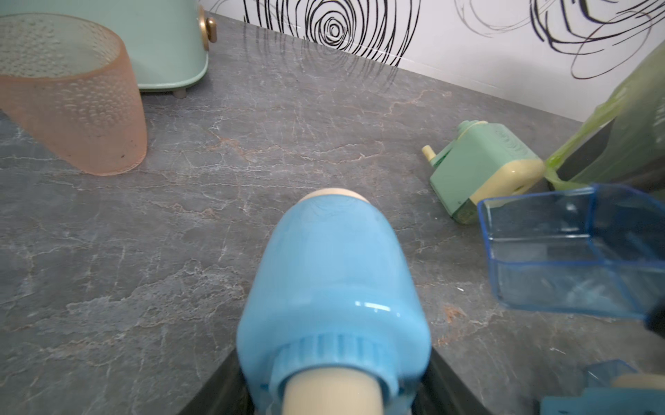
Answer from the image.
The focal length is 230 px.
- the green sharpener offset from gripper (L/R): Right 138mm
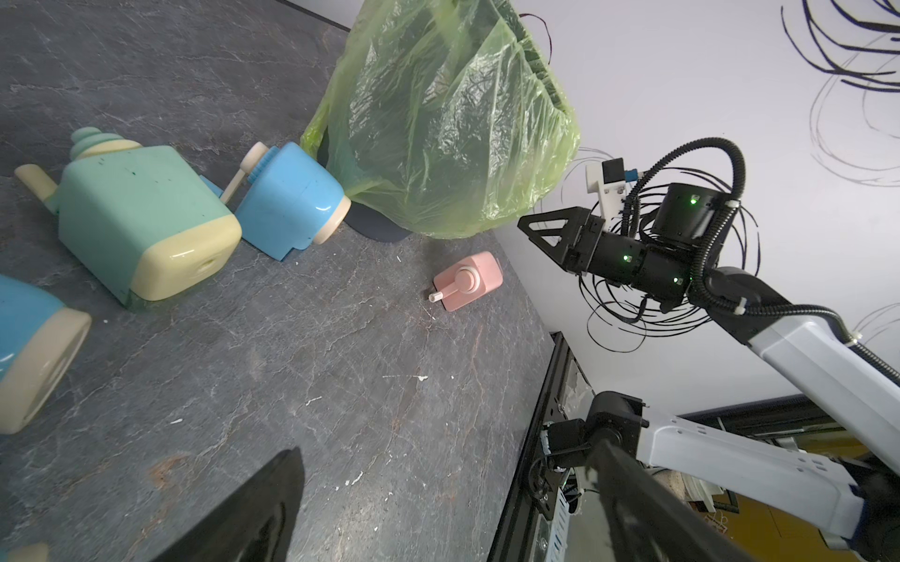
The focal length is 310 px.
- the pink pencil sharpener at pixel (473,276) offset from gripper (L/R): Right 35mm
